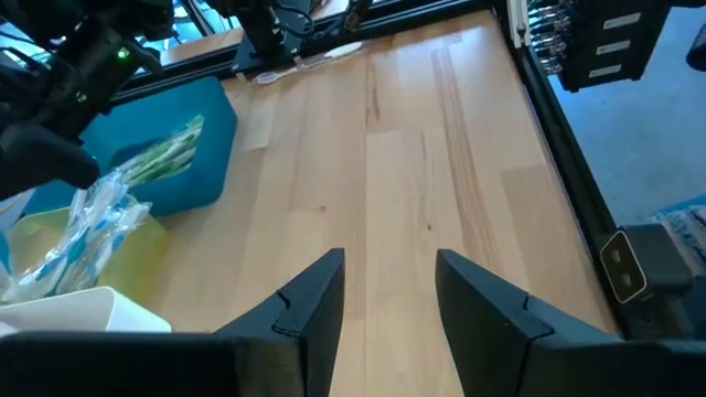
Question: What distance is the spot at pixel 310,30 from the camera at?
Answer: approx. 58.7cm

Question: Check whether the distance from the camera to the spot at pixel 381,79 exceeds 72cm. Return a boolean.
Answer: false

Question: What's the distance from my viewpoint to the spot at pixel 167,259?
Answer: approx. 42.7cm

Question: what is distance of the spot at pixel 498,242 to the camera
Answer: approx. 32.3cm

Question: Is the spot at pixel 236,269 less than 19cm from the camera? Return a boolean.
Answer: false

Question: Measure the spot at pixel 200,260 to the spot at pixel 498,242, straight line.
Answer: approx. 32.4cm

